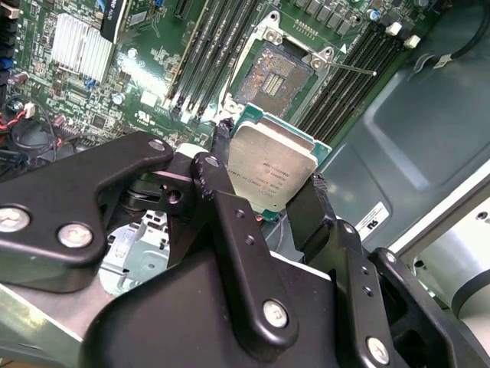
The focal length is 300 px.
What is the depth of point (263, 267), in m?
0.07
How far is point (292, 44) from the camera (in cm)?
25.6
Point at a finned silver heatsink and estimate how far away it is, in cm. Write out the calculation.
Pixel: (80, 51)
Opposite edges: (72, 72), (88, 25)
Span in the image = sqrt((88 - 72)**2 + (72 - 25)**2) = 50 px
Actual span ~ 4.4 cm
Depth = focal length * actual span / span in the image = 300 * 4.4 / 50 = 26.4 cm
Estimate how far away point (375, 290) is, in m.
0.09
